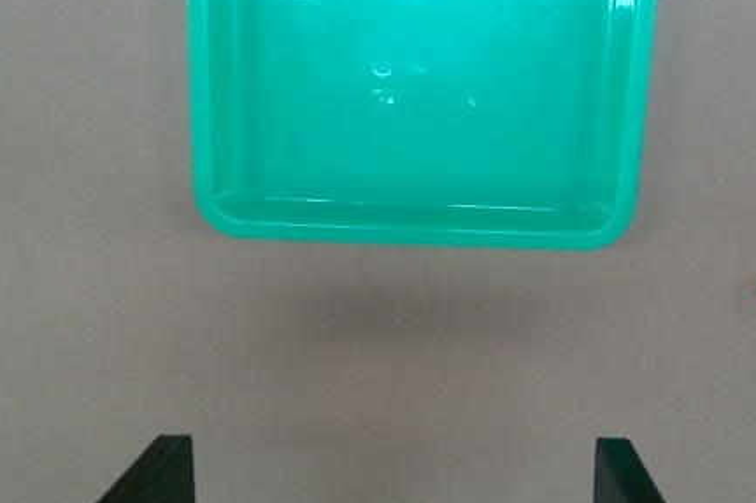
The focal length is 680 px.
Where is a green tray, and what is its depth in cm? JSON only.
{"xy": [225, 49], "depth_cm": 49.9}
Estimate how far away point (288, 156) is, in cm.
52.9
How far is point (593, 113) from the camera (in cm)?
52.9
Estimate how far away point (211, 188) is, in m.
0.502
